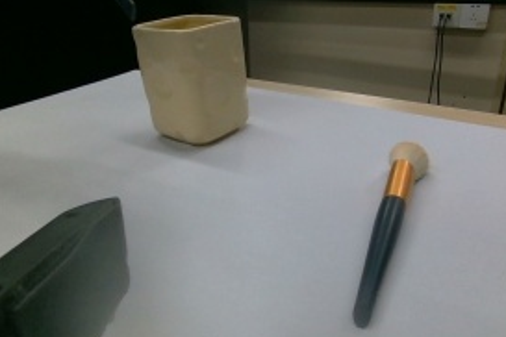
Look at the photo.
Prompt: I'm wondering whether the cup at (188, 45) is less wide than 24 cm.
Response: Yes

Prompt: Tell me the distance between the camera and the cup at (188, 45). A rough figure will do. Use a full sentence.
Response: In camera coordinates, the cup at (188, 45) has a depth of 34 cm.

